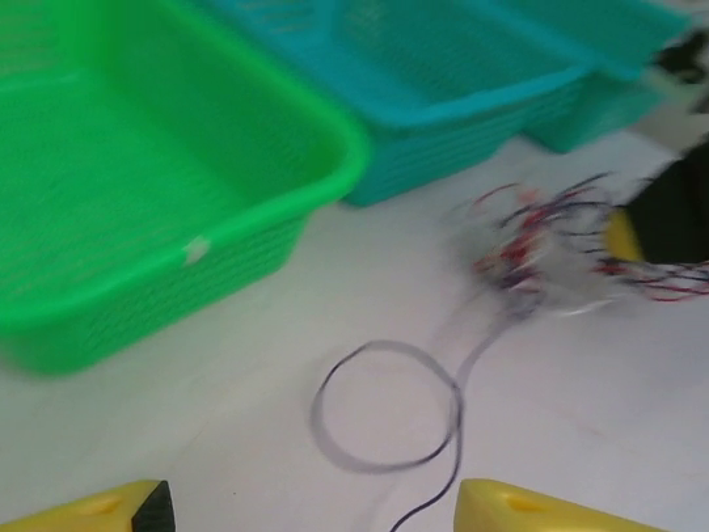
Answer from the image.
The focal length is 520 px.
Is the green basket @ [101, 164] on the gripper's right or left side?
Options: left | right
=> left
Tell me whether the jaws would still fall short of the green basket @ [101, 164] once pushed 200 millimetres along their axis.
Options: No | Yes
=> Yes
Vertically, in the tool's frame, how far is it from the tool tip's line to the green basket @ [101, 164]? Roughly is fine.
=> Up 3 millimetres.
